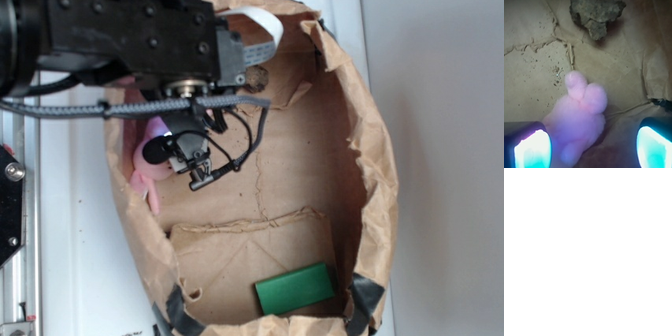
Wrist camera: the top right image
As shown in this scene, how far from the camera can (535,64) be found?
0.422 feet

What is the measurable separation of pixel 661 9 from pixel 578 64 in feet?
0.31

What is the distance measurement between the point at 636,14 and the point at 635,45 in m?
0.03

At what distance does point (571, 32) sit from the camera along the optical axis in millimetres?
132

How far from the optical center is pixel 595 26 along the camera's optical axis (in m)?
0.11

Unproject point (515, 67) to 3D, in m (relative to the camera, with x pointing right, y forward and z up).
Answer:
(-0.075, 0.124, 0.017)

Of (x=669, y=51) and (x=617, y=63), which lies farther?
(x=617, y=63)

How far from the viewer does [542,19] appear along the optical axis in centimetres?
12.9

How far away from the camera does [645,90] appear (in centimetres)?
13.3

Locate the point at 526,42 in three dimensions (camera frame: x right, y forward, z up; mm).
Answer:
(-65, 126, 44)

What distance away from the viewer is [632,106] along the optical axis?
13.5 cm

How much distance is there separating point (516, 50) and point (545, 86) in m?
0.05

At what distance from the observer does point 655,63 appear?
0.403 feet

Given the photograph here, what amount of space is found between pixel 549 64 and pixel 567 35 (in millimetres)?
37

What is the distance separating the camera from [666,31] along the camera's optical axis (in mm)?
107

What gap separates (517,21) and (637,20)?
12.8 cm

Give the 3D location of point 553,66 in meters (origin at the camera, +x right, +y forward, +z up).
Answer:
(-0.037, 0.133, 0.019)

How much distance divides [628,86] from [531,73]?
0.349ft

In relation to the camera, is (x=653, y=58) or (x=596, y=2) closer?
(x=596, y=2)

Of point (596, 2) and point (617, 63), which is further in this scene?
point (617, 63)

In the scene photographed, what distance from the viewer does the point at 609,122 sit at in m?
0.13
